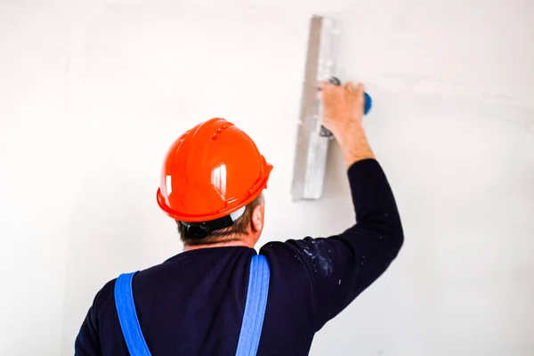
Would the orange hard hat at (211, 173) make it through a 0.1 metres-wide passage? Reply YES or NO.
NO
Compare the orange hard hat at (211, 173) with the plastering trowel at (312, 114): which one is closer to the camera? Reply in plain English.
The orange hard hat is closer to the camera.
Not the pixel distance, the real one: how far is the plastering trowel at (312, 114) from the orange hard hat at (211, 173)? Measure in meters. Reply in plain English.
About 0.47 metres.
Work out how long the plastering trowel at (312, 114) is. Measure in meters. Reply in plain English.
It measures roughly 0.46 metres.
